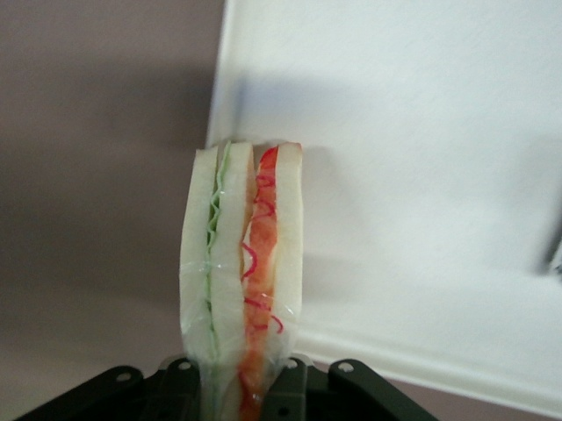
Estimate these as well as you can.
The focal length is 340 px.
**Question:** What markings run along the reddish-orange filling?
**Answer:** Thin, curly pinkish-red squiggles run along it.

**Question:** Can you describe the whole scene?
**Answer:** A black gripper holds a wrapped sandwich with white bread and green and reddish fillings. Behind it are a white, tray-like surface on the right and a plain brownish-grey surface on the left.

**Question:** So how far is the sandwich at x=241, y=281 from the cream tray at x=395, y=175? Use a full sentence.
**Answer:** The distance of the sandwich at x=241, y=281 from the cream tray at x=395, y=175 is about 11.0 cm.

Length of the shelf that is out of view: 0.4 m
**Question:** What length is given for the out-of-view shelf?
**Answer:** 0.4 m

**Question:** Give me the depth of the spot at pixel x=216, y=240. Use a full sentence.
**Answer:** From the lens, the spot at pixel x=216, y=240 is about 12.8 cm away.

**Question:** Compute the depth of the cream tray at x=395, y=175 in camera coordinates. Use a full sentence.
**Answer:** As far as I can tell, the cream tray at x=395, y=175 is 18.6 cm from the camera.

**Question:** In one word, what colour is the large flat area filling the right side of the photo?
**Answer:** White

